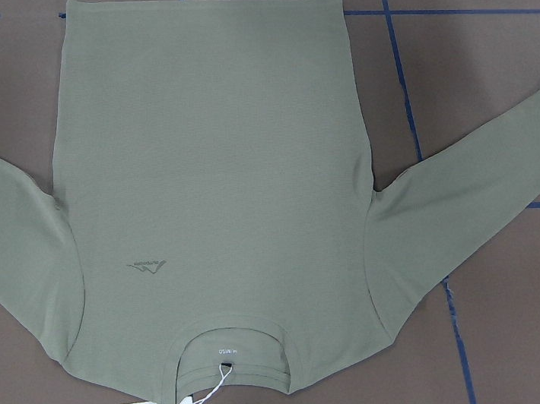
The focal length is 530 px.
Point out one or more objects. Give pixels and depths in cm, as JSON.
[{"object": "olive green long-sleeve shirt", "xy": [213, 175], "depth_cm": 86.0}]
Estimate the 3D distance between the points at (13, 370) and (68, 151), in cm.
33.5
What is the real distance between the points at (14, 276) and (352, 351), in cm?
50.7
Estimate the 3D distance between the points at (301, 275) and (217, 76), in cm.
37.4
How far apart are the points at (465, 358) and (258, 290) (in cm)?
31.1
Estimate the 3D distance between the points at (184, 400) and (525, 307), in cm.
52.7
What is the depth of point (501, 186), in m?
0.877
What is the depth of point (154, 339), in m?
0.753
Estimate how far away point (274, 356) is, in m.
0.748
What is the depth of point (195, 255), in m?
0.808
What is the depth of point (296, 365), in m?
0.737
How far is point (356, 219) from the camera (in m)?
0.838
